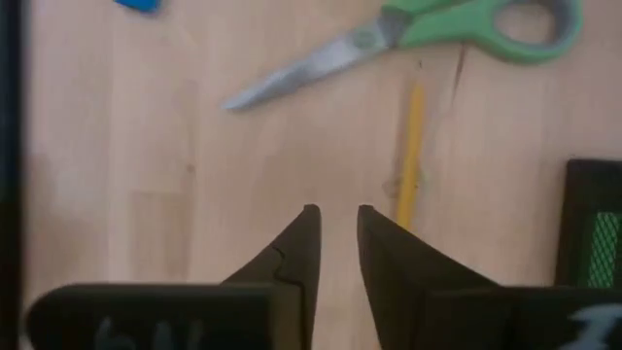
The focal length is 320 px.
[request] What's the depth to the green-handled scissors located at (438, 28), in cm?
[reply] 15.5 cm
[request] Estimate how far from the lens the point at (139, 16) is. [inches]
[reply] 6.5 in
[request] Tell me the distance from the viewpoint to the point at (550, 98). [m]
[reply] 0.166 m
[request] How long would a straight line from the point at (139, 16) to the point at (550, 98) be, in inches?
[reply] 8.7 in
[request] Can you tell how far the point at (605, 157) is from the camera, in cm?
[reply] 16.8 cm
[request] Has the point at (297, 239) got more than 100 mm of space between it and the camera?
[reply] no
